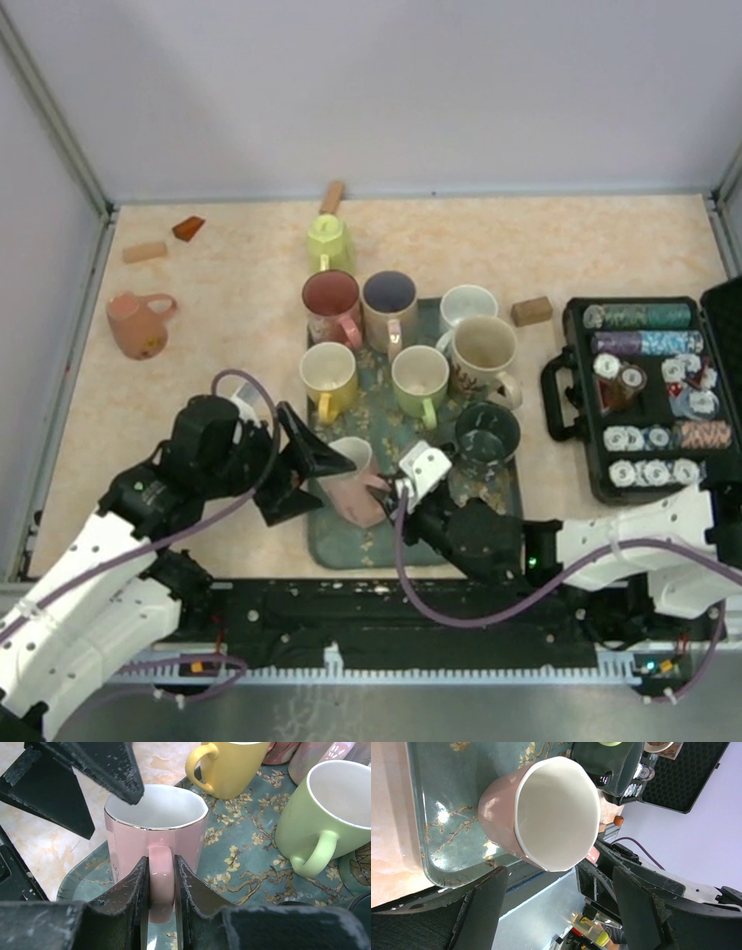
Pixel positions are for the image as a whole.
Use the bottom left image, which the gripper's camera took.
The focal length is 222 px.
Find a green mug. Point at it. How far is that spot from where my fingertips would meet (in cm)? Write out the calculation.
Where the fingertips would meet: at (163, 861), depth: about 14.9 cm
Green mug: at (330, 804), depth: about 24.9 cm
Forward = object depth - fingertip depth = 24.9 - 14.9 = 10.0 cm
Right of the fingertips: about 18.8 cm
Down from the fingertips: about -5.1 cm
Straight-line distance = sqrt(forward^2 + right^2 + down^2) = sqrt(10.0^2 + 18.8^2 + (-5.1)^2) = 21.9 cm
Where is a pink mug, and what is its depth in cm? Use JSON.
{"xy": [154, 829], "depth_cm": 14.2}
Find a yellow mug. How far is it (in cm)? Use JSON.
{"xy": [229, 750], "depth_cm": 23.5}
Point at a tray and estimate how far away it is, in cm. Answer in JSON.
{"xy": [244, 860], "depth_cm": 27.0}
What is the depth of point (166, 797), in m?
0.212
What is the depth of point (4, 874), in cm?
25.9
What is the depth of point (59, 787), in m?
0.182
